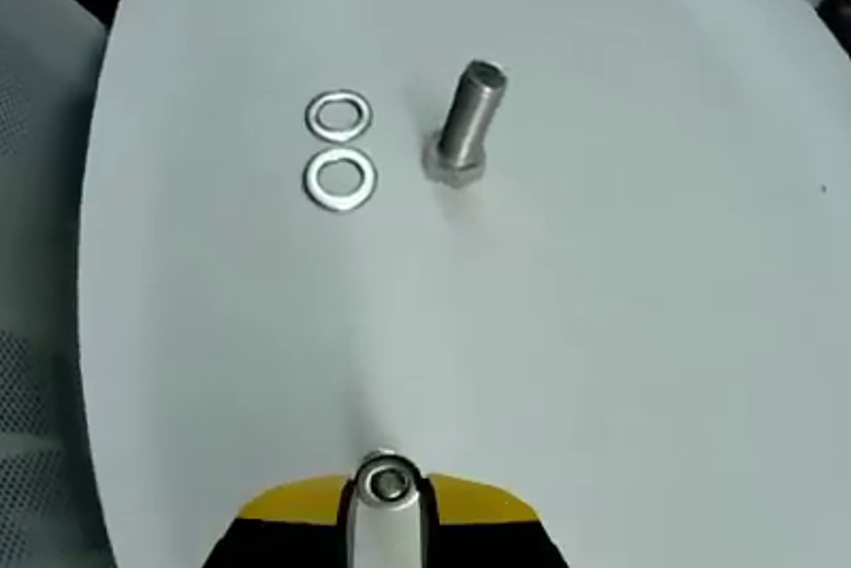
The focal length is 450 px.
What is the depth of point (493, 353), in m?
0.195
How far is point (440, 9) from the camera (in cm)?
27.1
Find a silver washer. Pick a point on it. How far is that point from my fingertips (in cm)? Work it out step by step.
Where the fingertips would meet: at (408, 461), depth: about 12.8 cm
Silver washer: at (340, 203), depth: about 21.4 cm
Forward = object depth - fingertip depth = 21.4 - 12.8 = 8.6 cm
Right of the fingertips: about -2.6 cm
Down from the fingertips: about -9.0 cm
Distance = sqrt(forward^2 + right^2 + down^2) = sqrt(8.6^2 + (-2.6)^2 + (-9.0)^2) = 12.7 cm
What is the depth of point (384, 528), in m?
0.167
